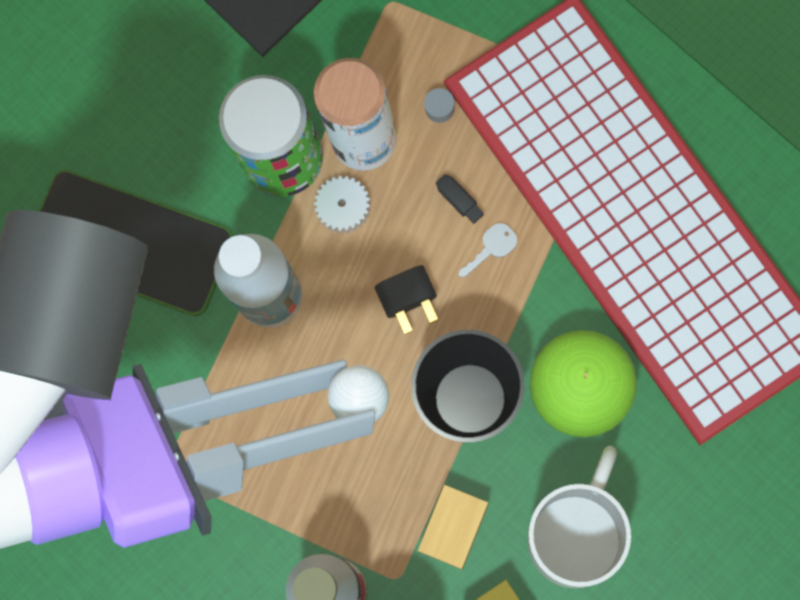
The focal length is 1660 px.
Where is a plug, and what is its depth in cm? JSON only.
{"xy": [459, 198], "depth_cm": 133.6}
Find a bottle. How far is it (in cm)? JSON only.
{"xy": [258, 280], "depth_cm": 121.5}
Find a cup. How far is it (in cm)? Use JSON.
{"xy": [467, 385], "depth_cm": 131.6}
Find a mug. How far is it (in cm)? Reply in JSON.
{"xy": [580, 531], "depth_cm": 129.0}
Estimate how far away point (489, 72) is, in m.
1.349
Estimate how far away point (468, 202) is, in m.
1.335
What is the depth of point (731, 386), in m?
1.292
